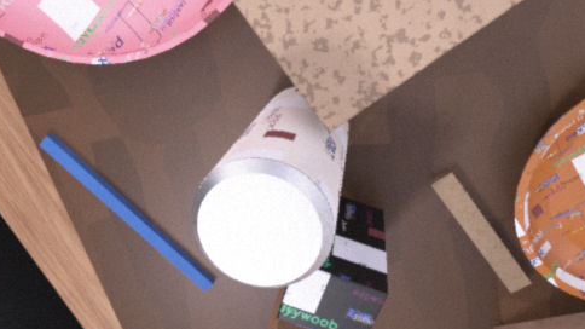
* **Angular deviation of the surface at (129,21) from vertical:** 63 degrees
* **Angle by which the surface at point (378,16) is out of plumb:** 90 degrees
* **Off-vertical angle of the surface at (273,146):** 0 degrees
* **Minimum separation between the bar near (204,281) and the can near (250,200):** 4 inches
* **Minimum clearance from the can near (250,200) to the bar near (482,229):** 2 inches
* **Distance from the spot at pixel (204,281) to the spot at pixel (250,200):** 8 inches
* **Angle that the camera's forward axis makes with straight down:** 22 degrees
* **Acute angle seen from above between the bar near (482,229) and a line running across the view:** 51 degrees
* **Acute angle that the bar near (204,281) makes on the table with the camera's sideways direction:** 45 degrees
